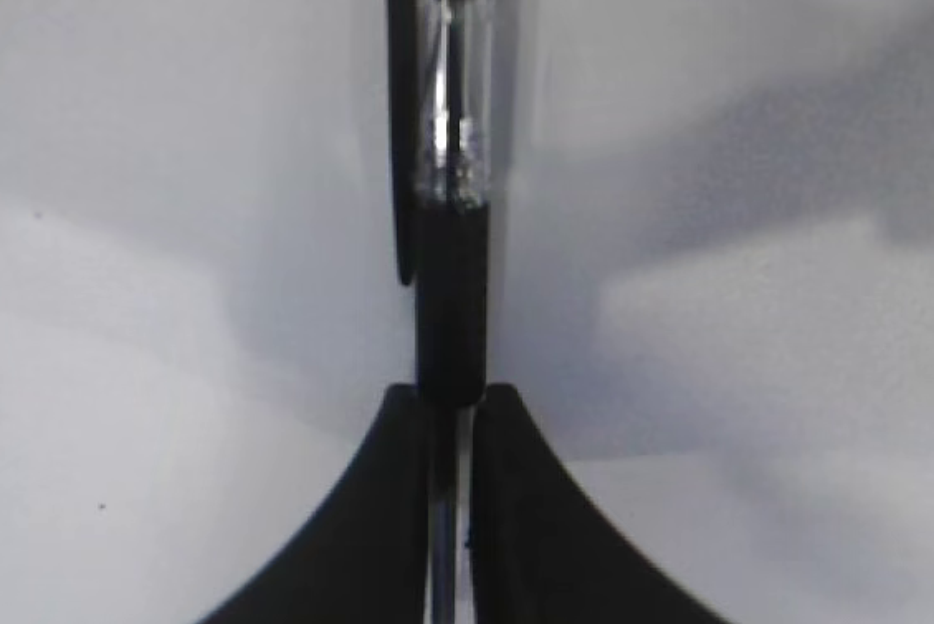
Input: In gripper coordinates, how is the pen at x=455, y=189 offset from the fingertips? Give it in meters.
Output: 0.001m to the right, 0.036m up and 0.003m back, gripper frame.
